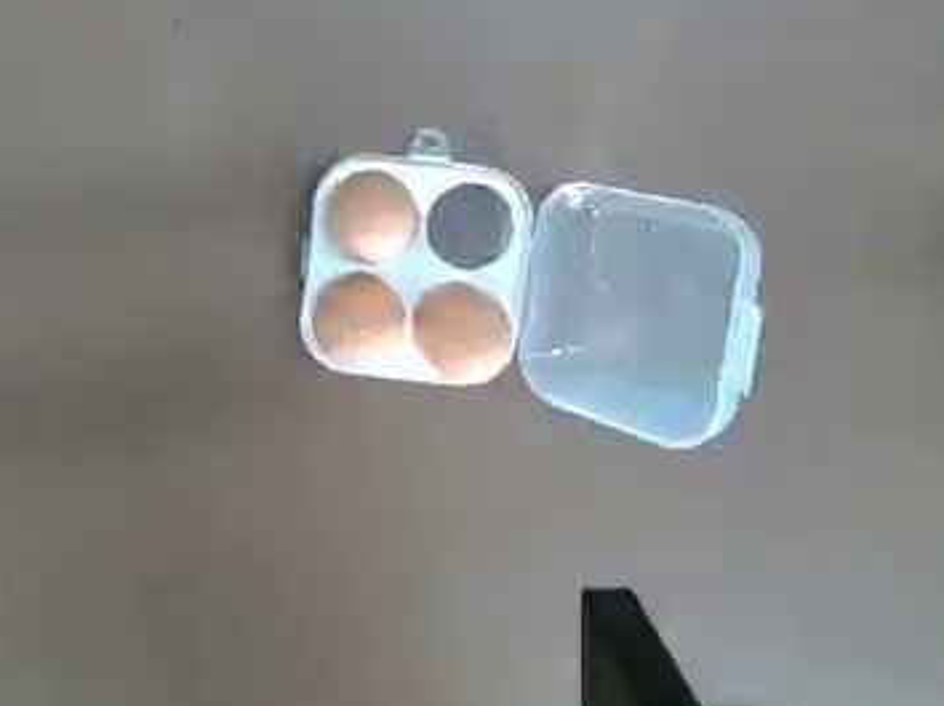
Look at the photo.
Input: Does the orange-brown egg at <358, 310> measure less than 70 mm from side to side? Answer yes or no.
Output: Yes.
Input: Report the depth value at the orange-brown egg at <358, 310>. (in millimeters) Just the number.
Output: 467
